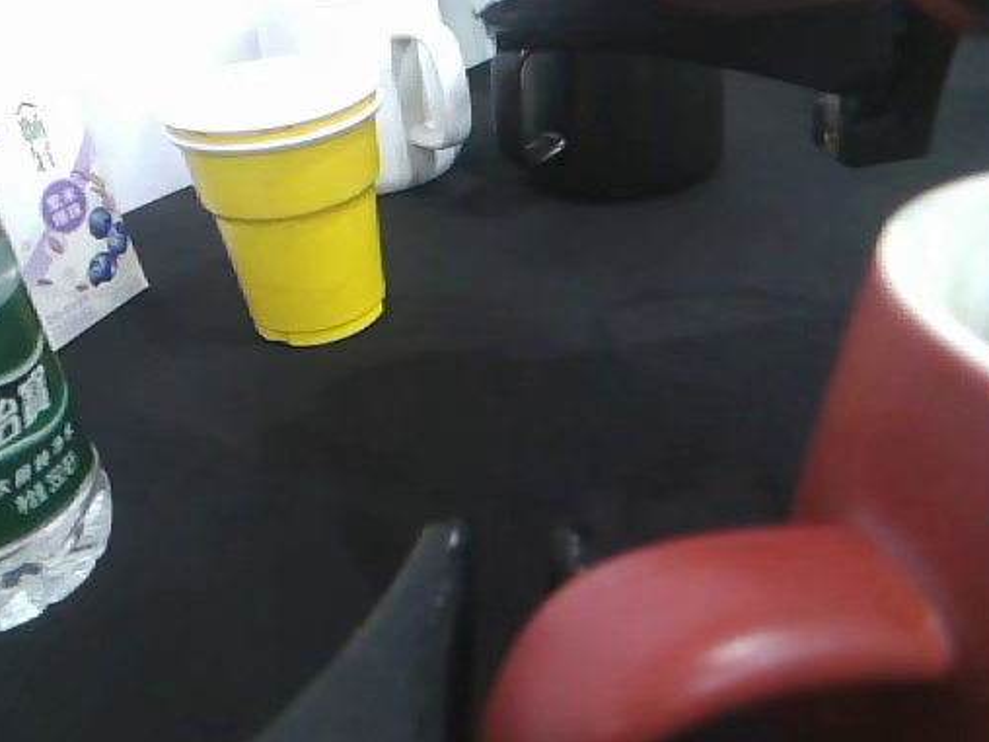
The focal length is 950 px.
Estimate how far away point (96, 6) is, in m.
0.43
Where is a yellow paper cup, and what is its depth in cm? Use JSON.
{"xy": [285, 185], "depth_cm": 29.8}
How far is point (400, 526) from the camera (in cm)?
24.6
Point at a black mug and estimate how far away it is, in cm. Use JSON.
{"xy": [600, 125], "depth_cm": 39.0}
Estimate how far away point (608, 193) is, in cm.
40.5
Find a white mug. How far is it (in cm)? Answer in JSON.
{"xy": [380, 10], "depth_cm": 41.4}
